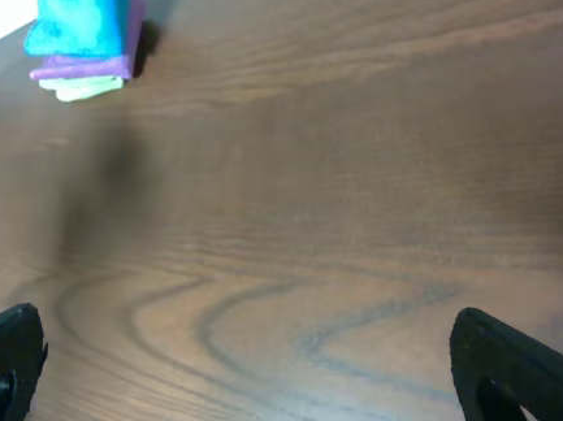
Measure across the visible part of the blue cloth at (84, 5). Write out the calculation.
Real size: about 11.2 cm
Edge pixels: (38, 4), (129, 6)
Apparent size = sqrt((129 - 38)^2 + (6 - 4)^2) = 91 px
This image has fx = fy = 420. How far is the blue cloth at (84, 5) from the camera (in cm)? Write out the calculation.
Distance from the camera = focal length * real size / apparent size = 420 * 11.2 / 91 = 51.7 cm
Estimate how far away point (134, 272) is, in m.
0.419
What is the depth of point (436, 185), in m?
0.288
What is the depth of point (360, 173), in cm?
32.3
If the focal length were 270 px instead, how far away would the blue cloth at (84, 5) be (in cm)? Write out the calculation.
Distance from the camera = focal length * real size / apparent size = 270 * 11.2 / 91 = 33.2 cm
